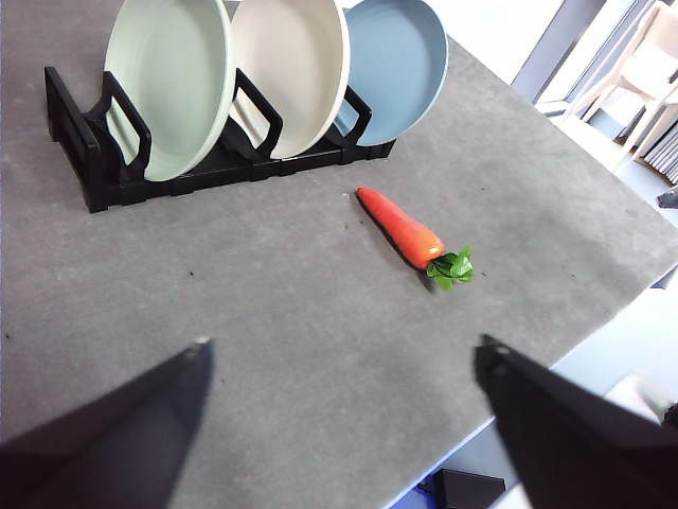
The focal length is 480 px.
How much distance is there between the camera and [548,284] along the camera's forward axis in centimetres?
63.3

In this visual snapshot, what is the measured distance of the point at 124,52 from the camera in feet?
1.620

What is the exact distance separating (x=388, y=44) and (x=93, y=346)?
0.510 meters

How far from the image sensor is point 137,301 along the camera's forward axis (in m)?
0.410

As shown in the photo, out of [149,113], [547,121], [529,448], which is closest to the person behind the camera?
[529,448]

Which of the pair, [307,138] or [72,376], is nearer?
[72,376]

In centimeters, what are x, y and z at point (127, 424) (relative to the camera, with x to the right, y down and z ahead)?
(-4.0, 3.1, 8.8)

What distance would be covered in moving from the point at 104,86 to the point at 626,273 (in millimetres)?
726

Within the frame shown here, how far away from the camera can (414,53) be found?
627 mm

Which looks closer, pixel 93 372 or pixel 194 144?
pixel 93 372

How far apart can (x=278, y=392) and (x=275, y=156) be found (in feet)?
0.896

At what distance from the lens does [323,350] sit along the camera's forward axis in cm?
44.2

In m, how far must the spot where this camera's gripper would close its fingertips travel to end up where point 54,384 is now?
0.313

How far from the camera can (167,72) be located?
1.598 ft

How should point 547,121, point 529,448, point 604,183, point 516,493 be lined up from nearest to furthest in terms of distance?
point 529,448 → point 516,493 → point 604,183 → point 547,121

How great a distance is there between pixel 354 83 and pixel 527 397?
0.620 meters

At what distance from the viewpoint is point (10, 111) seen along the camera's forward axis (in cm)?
49.9

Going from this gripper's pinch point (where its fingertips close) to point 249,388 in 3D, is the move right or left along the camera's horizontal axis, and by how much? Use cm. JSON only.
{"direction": "left", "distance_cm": 8.1}

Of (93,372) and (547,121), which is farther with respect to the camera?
(547,121)

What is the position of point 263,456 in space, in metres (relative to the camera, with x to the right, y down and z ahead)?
(-0.063, 0.152, 0.365)

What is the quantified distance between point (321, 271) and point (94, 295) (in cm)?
21.0

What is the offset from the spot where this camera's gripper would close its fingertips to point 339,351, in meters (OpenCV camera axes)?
(-0.008, 0.060, 0.324)

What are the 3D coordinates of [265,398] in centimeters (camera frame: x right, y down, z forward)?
(-6.7, 11.7, 39.4)

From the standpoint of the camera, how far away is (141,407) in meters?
0.092

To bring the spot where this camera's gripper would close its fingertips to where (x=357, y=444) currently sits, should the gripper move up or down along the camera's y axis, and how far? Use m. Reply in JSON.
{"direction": "down", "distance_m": 0.126}

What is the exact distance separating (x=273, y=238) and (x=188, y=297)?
0.389 feet

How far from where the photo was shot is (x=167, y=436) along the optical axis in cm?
10.2
